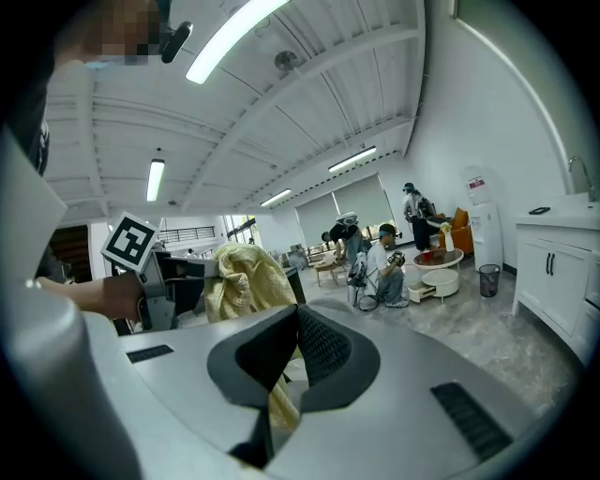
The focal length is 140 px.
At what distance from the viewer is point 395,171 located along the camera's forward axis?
3.510 m

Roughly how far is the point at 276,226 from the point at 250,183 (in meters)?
2.183

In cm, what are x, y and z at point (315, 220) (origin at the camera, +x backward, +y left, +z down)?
(-489.1, -50.4, -60.5)

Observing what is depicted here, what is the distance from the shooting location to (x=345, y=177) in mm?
4242

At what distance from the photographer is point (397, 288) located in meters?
1.351

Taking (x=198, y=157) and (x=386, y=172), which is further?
(x=386, y=172)

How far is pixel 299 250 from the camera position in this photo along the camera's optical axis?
5.040 meters

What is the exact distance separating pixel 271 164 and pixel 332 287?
2897 millimetres

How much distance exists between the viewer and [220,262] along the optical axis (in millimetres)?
197

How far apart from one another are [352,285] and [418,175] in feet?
11.969

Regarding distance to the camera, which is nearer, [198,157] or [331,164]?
[198,157]

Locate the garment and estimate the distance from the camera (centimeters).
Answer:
(242, 279), 19.4 centimeters

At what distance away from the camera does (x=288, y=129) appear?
2.012 metres

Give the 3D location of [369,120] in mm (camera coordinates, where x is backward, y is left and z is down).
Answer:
(-2071, -1303, -2230)

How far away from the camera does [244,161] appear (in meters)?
2.498

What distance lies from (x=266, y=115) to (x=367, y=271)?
2480mm

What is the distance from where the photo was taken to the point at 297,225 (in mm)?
5091

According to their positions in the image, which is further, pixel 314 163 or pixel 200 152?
pixel 314 163
